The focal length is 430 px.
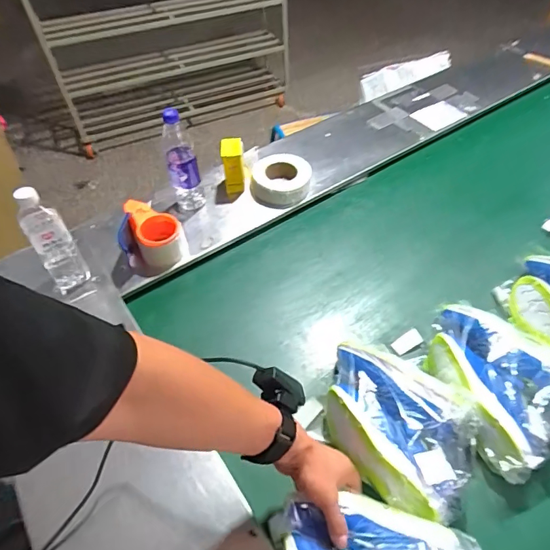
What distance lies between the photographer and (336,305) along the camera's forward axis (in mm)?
834

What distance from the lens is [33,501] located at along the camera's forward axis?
628mm

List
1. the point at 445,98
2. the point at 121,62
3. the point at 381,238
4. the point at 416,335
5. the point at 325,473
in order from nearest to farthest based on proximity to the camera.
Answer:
1. the point at 325,473
2. the point at 416,335
3. the point at 381,238
4. the point at 445,98
5. the point at 121,62

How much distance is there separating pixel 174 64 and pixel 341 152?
5.343 ft

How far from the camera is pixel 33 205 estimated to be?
0.731 meters

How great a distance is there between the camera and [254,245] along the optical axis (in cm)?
94.4

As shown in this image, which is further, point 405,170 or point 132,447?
point 405,170

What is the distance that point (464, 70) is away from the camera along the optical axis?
54.78 inches

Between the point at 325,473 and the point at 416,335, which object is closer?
the point at 325,473

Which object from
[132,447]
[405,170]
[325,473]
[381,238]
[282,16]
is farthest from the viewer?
[282,16]

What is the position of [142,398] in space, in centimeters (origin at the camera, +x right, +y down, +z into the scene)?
(-11.2, 10.4, 38.2)

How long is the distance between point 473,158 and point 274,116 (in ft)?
6.035

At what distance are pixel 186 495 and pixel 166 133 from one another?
0.658 meters

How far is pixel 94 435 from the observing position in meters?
0.375

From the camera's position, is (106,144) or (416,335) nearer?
(416,335)

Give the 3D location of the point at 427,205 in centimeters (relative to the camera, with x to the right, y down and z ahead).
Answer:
(35.9, -16.3, 100.0)

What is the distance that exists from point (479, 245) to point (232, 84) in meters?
2.110

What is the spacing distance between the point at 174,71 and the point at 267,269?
1.890 meters

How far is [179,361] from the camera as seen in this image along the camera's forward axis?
0.399 m

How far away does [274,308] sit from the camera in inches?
33.24

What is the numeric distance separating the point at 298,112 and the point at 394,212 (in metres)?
1.948

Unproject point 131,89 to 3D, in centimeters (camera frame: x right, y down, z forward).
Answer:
(-78.5, -102.4, 238.7)

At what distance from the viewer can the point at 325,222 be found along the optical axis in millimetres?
987
